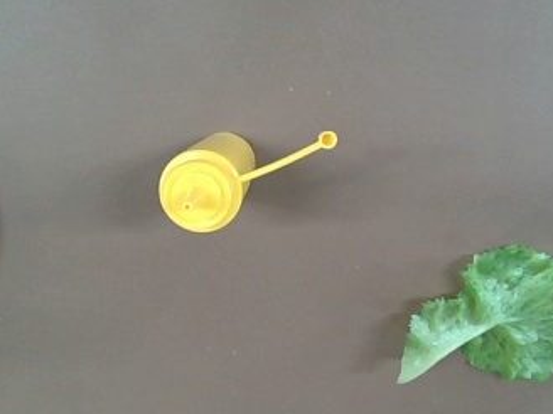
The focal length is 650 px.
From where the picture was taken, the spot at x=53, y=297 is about 52.7 centimetres away.
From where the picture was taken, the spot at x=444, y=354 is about 49.2 centimetres away.
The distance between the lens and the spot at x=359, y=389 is 54.0 centimetres.
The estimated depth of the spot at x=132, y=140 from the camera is 50.2 centimetres.
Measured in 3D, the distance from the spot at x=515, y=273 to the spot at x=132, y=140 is 31.6 centimetres.
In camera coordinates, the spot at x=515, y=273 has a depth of 51.2 centimetres.
